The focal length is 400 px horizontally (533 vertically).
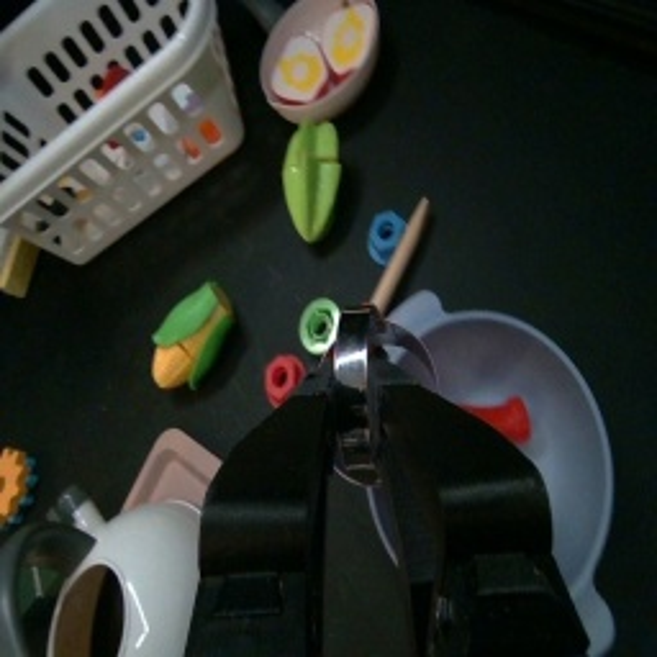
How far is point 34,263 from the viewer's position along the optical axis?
488 mm

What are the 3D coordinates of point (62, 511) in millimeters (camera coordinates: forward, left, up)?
(281, 188, -98)

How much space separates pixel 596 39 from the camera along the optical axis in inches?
12.44

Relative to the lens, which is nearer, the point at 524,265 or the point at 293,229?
the point at 524,265

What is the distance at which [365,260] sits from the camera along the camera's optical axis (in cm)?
33.1

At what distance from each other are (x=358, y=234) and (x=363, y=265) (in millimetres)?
24

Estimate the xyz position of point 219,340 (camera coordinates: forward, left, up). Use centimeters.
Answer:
(33.6, 9.3, -0.8)

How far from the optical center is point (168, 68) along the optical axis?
0.327m

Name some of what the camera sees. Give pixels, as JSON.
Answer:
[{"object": "shiny metal cookie cutter", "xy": [358, 345]}]

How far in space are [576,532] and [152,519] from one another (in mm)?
255

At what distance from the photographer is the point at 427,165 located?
0.338m

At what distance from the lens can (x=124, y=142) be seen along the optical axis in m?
0.362

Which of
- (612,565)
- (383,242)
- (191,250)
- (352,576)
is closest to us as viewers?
(612,565)

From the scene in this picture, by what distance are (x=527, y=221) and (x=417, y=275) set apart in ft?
0.275

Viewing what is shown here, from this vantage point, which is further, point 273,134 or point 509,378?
point 273,134

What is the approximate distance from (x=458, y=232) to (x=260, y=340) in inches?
6.84

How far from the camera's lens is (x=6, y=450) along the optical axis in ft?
1.292

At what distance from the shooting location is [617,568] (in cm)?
21.4
